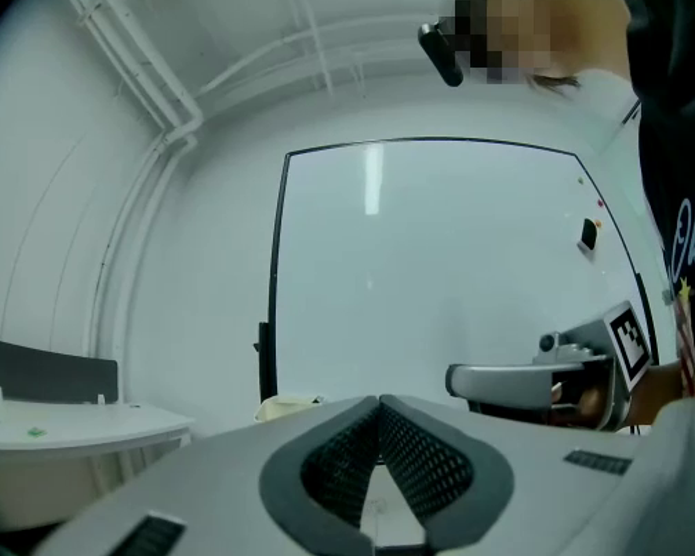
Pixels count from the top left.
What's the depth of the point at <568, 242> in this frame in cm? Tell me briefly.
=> 39.2cm, roughly.
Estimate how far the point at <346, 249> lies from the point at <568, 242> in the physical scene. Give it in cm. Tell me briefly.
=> Just about 62.8cm.
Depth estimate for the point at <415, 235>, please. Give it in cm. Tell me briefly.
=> Maybe 47.7cm.
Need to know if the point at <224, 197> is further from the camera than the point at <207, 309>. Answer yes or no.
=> yes
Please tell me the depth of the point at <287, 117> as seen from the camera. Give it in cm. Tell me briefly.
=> Somewhere near 151.6cm.
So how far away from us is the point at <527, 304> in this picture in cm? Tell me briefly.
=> It's 37.1cm away.
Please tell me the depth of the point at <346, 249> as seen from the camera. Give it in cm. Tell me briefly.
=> Around 49.5cm.
